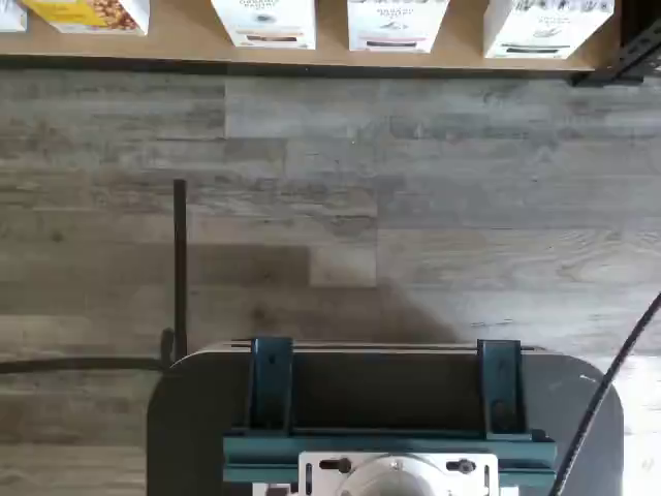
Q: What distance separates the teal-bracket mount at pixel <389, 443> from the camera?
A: 578 mm.
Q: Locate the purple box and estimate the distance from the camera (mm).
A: I don't see any purple box in this image.
